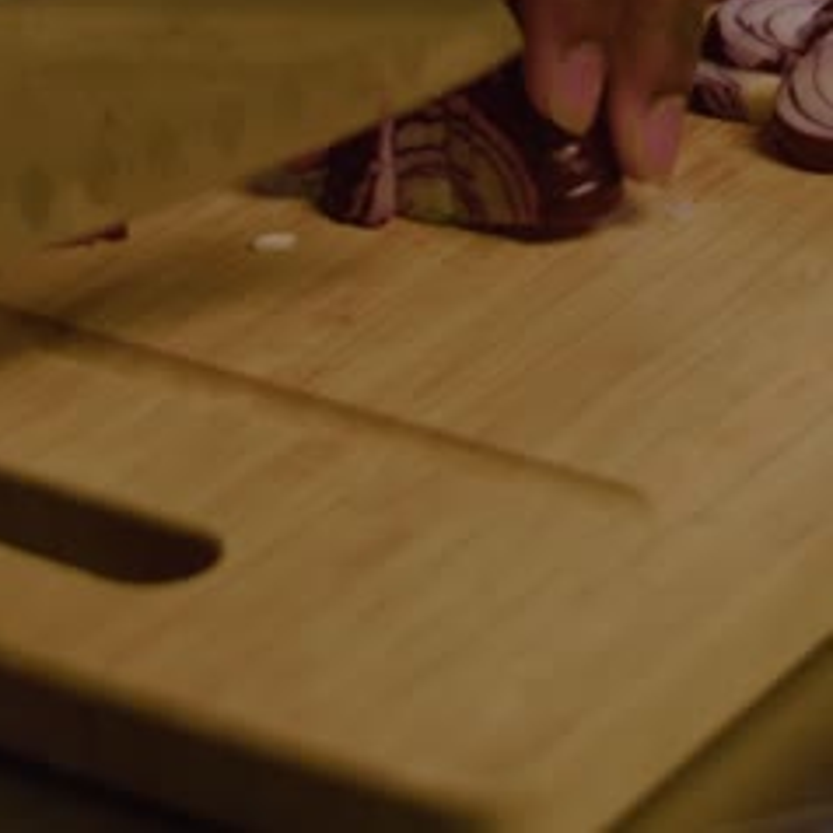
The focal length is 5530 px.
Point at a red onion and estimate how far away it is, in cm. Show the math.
Pixel: (477, 166)
Edges: (327, 166), (617, 169)
Size in pixels = sqrt((617 - 327)^2 + (169 - 166)^2) = 290 px
Real size: about 5.5 cm
Depth = focal length * real size / size in pixels = 5530 * 5.5 / 290 = 104.9 cm
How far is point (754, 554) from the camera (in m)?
0.93
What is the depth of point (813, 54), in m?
1.08
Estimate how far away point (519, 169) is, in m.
1.04
